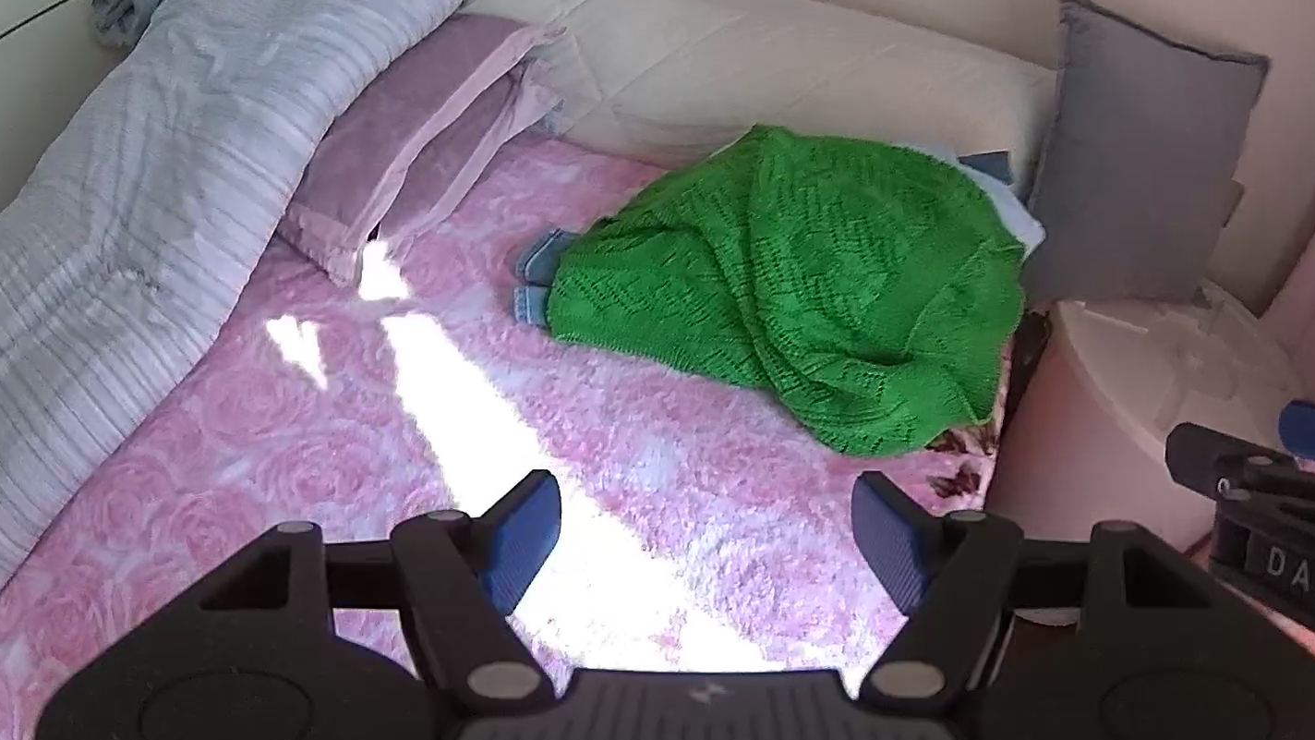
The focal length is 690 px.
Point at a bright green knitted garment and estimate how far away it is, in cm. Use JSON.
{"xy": [795, 282], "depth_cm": 68.9}
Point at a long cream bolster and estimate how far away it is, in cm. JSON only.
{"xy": [767, 51], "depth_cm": 89.1}
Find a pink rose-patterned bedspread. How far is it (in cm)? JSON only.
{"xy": [352, 448], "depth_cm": 63.1}
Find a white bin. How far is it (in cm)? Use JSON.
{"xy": [1174, 393], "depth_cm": 74.5}
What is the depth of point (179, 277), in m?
0.62
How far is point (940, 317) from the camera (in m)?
0.65
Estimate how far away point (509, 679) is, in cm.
6.0
